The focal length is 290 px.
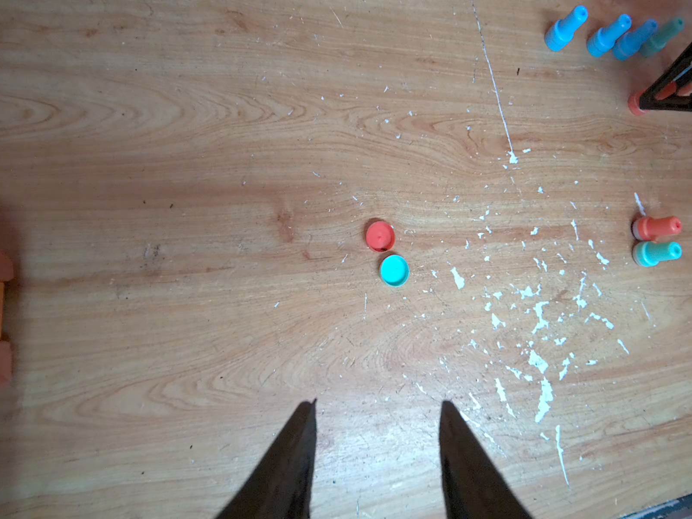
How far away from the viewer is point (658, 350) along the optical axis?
291mm

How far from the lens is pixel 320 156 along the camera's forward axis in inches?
10.49

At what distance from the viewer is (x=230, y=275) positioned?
0.25 meters

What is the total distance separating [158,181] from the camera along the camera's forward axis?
247mm

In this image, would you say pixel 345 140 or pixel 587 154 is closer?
pixel 345 140

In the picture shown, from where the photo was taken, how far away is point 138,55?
0.26 m

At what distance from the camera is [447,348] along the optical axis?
0.26 meters

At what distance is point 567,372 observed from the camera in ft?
0.90

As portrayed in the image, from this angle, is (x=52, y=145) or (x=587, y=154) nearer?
(x=52, y=145)

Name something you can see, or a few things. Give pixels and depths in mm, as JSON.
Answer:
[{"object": "red cap", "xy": [379, 235], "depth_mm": 261}, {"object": "teal stamp", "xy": [655, 253], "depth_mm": 280}, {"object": "teal cap", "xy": [393, 269], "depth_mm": 259}, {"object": "red stamp", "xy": [655, 227], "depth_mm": 282}]

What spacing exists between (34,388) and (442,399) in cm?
30.2

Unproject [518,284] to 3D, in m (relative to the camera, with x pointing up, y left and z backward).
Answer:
(-0.024, -0.174, -0.277)

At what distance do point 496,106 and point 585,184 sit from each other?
132mm

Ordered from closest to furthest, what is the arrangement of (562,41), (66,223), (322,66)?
1. (66,223)
2. (322,66)
3. (562,41)

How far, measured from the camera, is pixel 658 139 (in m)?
0.33

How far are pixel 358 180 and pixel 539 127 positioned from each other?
0.22m

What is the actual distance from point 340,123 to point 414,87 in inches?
3.45

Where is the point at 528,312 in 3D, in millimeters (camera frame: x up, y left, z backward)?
(-50, -183, -275)
